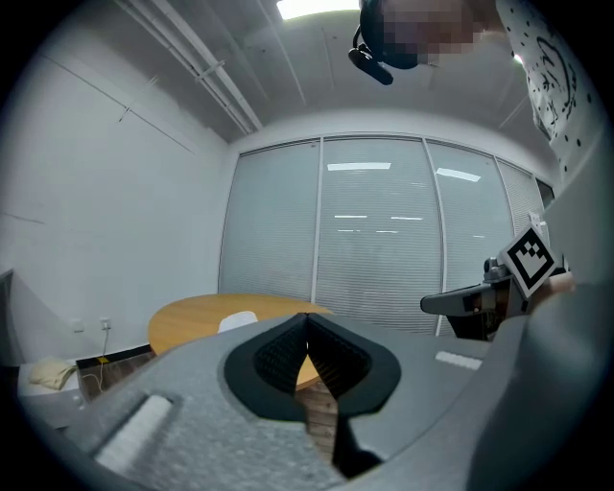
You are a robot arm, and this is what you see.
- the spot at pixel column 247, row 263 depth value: 142 cm
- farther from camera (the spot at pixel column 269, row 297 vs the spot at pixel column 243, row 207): the spot at pixel column 243, row 207
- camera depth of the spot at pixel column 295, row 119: 156 cm
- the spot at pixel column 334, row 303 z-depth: 114 cm
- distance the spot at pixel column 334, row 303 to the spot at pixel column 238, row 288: 98 cm
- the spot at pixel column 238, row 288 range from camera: 140 cm
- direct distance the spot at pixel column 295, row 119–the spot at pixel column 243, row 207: 136 cm
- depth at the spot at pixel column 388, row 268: 108 cm
